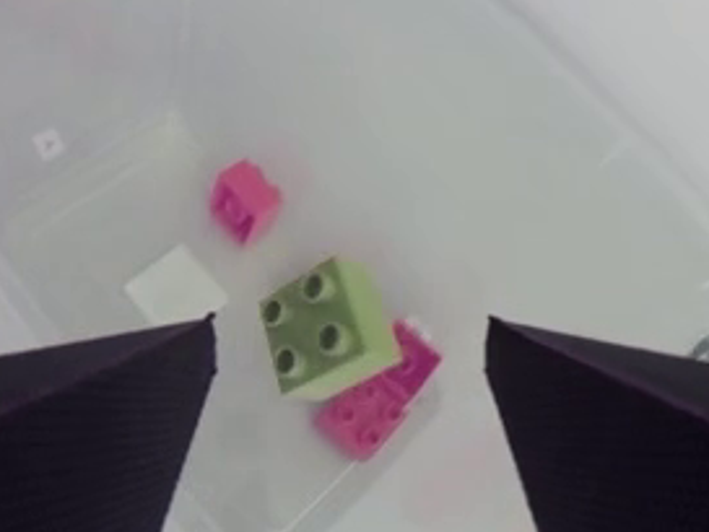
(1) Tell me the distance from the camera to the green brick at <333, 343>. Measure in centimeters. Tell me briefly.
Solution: Depth: 24.7cm.
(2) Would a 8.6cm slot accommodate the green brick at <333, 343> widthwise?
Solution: yep
